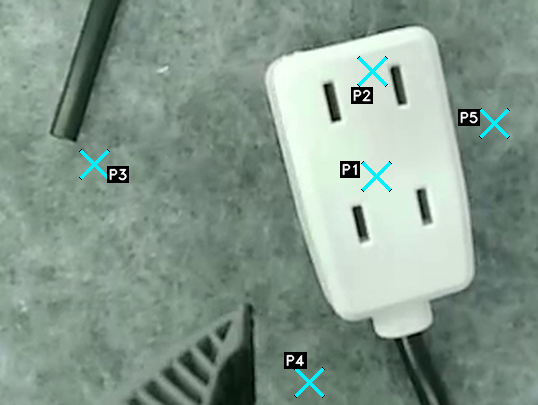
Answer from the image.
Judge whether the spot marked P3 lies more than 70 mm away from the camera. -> Yes
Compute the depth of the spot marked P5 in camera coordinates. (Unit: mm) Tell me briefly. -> About 152 mm.
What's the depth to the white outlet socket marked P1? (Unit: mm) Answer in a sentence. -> The depth is 129 mm.
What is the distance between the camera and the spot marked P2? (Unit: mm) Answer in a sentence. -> It's about 127 mm away.
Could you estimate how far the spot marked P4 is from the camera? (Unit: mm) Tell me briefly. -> Around 149 mm.
